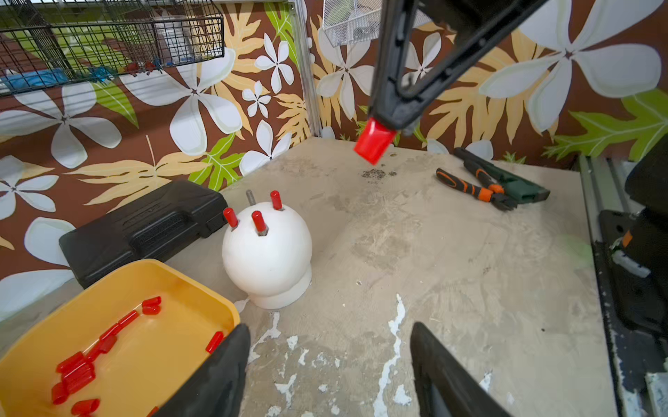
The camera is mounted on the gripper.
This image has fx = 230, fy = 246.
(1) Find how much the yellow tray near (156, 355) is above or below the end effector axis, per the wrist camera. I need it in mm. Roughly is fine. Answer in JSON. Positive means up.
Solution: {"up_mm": -194}
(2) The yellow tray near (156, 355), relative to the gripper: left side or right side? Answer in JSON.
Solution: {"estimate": "left"}
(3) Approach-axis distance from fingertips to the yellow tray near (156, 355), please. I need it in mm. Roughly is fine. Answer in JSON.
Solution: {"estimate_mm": 114}
